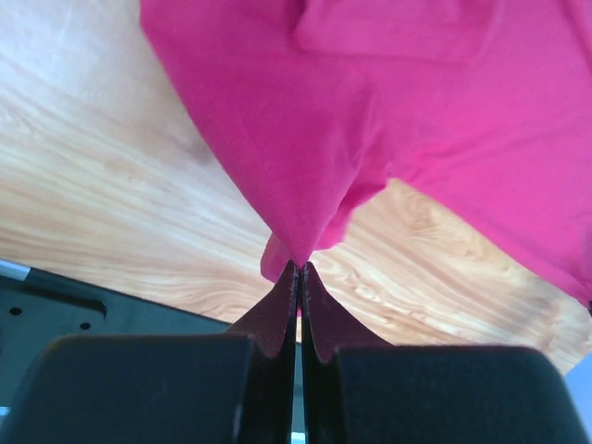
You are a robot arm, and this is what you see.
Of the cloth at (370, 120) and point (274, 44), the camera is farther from the cloth at (370, 120).
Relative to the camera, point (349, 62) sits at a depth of 22.7 cm.
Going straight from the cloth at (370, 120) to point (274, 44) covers 8.4 cm.
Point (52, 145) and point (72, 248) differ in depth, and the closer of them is point (52, 145).
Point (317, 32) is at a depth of 20.6 cm.
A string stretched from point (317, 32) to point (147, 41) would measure 9.2 cm.
